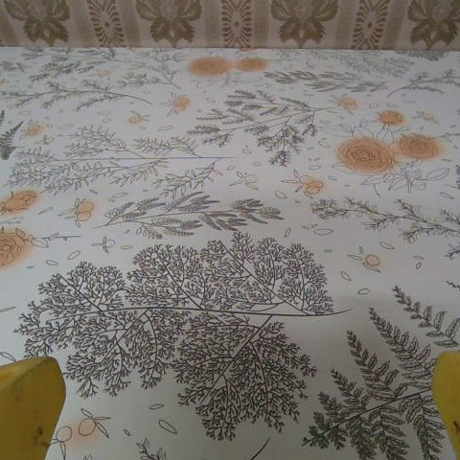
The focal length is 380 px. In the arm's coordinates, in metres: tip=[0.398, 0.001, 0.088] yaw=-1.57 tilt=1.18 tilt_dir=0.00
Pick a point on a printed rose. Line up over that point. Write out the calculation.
Printed rose: pixel (363, 155)
Spot straight below the gripper: (250, 446)
Gap right in the picture ≈ 0.085 m
Gap up in the picture ≈ 0.182 m
Picture right, in the arm's axes = (cos(yaw), sin(yaw)) = (cos(-1.57), sin(-1.57)) = (0.001, -1.000)
Picture up, in the arm's axes = (-sin(yaw), cos(yaw)) = (1.000, 0.001)
Move = gap right × picture right + gap up × picture up = 0.085 × (0.001, -1.000) + 0.182 × (1.000, 0.001) = (0.182, -0.085) m
Goal = tip + move = (0.398, 0.001) + (0.182, -0.085) = (0.580, -0.084) m
Distance to move = √(0.182² + (-0.085)²) = 0.201 m
Lined up before moving (within 0.02 m)? 0.201 ≥ 0.02, so no
